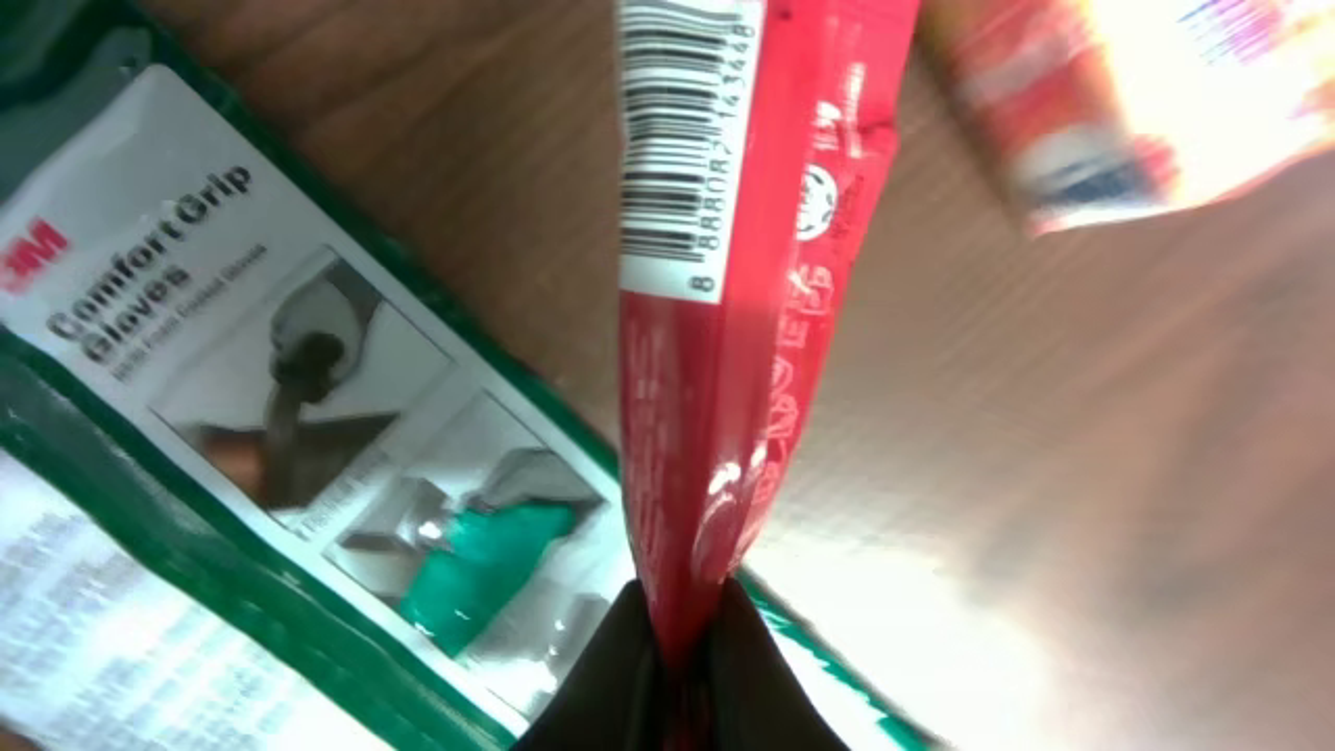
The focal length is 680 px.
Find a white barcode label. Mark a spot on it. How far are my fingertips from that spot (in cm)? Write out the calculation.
Where the fingertips would meet: at (664, 616), depth ≈ 9.5 cm
White barcode label: at (689, 38), depth ≈ 7.1 cm
Ahead = object depth - fingertip depth = 7.1 - 9.5 = -2.4 cm
Right of the fingertips ≈ 0.3 cm
Down from the fingertips ≈ -6.9 cm
Straight-line distance = √(ahead² + right² + down²) = √((-2.4)² + 0.3² + (-6.9)²) = 7.3 cm
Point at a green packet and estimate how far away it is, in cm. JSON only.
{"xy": [330, 476], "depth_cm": 14.6}
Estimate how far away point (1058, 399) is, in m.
0.180
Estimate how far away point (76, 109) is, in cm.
13.7
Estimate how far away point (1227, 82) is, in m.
0.121
